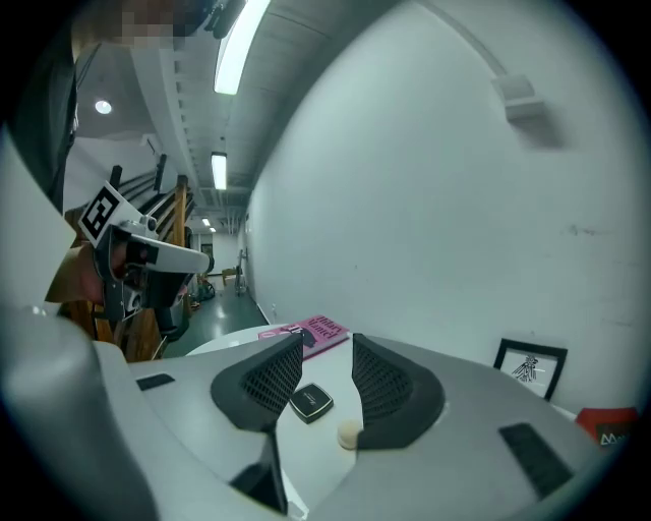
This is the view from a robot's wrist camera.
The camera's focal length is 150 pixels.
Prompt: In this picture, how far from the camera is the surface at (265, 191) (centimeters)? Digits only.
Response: 167.4

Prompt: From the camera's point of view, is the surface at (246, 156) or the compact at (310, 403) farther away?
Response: surface at (246, 156)

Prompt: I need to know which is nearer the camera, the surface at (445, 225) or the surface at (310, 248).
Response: surface at (445, 225)

